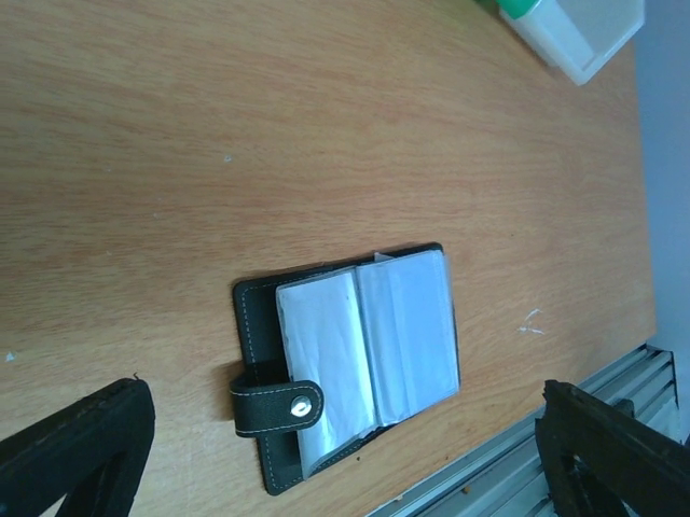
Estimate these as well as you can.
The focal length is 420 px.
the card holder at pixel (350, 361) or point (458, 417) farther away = point (458, 417)
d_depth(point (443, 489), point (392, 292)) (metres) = 0.044
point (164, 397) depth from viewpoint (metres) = 0.175
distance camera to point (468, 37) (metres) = 0.334
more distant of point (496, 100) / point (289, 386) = point (496, 100)
